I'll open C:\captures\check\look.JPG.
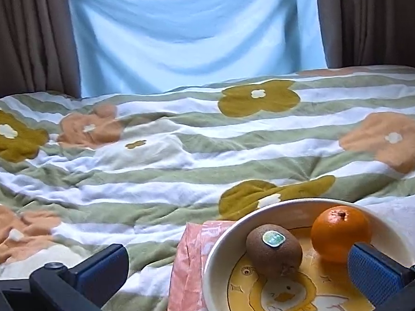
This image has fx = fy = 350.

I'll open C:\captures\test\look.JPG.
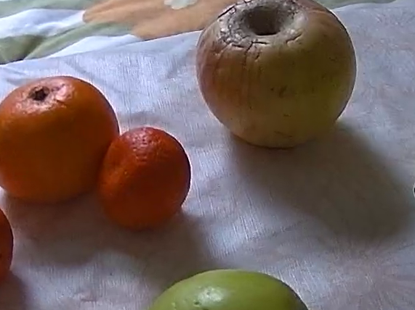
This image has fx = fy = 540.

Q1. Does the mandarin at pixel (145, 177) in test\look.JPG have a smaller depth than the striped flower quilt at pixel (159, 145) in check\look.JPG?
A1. Yes.

